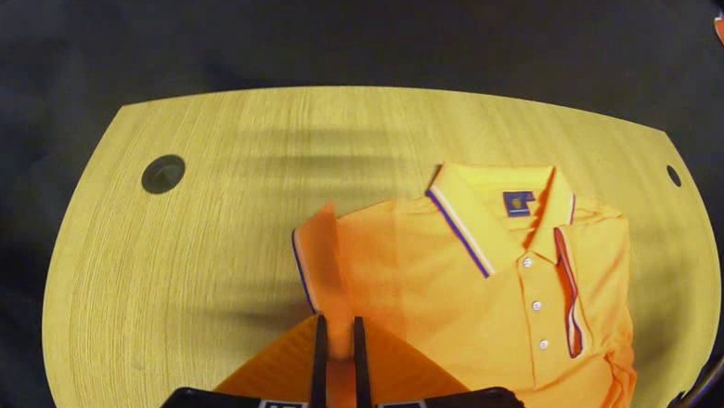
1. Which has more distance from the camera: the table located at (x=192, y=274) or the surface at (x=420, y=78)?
surface at (x=420, y=78)
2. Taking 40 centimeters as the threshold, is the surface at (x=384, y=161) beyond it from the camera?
nope
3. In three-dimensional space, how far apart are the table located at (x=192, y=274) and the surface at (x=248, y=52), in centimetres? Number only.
28.6
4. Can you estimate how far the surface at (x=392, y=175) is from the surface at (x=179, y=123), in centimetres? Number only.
28.4
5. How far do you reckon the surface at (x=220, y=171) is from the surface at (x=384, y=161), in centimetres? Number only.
17.6
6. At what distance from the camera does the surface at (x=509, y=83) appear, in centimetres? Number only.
35.0
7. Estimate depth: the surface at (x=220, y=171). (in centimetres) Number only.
28.9
